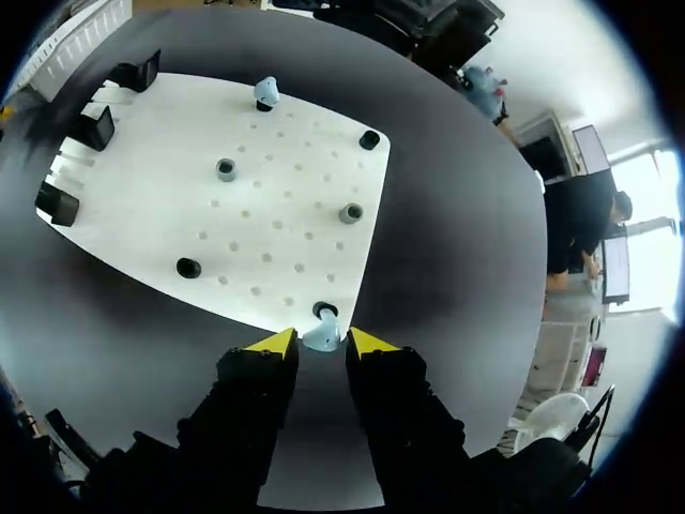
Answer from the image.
1. Which is farther away in this picture, the point at 506,179 or the black peg seen at 319,308?
point at 506,179
2. please estimate depth for the pale blue earbud seen at 321,337
[inches] Number only.
4.0
3. the depth at the point at 245,191? [inches] Number only.
5.0
4. Range to the point at 193,382? [inches] Number only.
4.1
